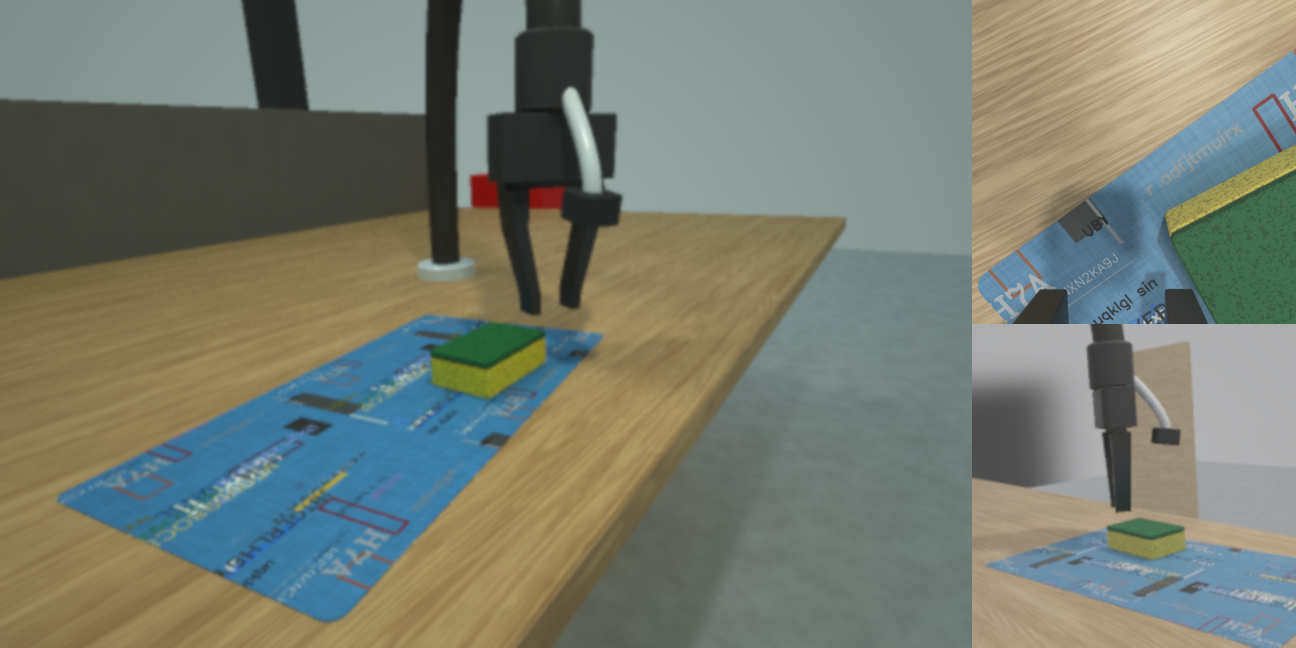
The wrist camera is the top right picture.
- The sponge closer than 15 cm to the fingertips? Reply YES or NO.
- YES
